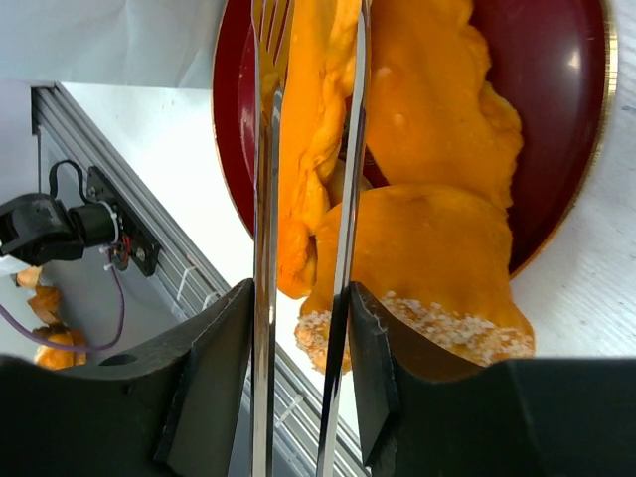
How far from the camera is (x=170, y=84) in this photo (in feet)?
1.121

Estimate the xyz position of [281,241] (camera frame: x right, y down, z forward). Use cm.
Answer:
(-2.6, -0.2, 27.4)

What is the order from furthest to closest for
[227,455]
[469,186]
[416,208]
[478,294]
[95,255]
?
[95,255] → [469,186] → [416,208] → [478,294] → [227,455]

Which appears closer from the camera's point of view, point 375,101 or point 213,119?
point 375,101

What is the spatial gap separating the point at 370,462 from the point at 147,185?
1.691ft

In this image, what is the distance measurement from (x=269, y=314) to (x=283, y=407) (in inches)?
14.47

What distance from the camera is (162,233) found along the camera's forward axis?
54.5 centimetres

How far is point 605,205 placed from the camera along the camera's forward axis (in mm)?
212

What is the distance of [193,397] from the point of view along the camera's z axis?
7.2 centimetres

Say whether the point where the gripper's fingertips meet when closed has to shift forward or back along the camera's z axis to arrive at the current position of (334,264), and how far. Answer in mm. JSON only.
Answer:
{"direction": "forward", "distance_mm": 55}

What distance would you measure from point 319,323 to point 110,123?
512 millimetres

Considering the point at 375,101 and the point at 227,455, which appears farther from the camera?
the point at 375,101

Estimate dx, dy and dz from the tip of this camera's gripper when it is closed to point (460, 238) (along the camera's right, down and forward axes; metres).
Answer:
(0.074, -0.020, 0.035)

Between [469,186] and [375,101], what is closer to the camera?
[469,186]

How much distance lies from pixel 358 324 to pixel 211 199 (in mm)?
362

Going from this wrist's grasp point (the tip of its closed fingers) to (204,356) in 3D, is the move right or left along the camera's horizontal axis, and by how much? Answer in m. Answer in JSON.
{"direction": "left", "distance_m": 0.017}

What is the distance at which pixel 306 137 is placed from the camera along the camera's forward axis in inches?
9.34

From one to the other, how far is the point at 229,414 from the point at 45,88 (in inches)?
32.03

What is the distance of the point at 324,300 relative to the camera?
0.186 m

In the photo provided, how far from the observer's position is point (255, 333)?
132mm

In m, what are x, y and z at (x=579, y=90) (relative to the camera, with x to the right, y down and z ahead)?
(0.138, -0.081, 0.202)

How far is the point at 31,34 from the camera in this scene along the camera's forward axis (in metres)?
0.245

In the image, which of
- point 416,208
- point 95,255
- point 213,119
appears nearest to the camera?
point 416,208

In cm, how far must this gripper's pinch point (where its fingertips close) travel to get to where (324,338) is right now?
4.5

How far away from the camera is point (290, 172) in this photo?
0.254m

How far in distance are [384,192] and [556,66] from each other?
0.383 feet

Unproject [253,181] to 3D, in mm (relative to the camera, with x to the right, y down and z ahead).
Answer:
(-63, -62, 380)
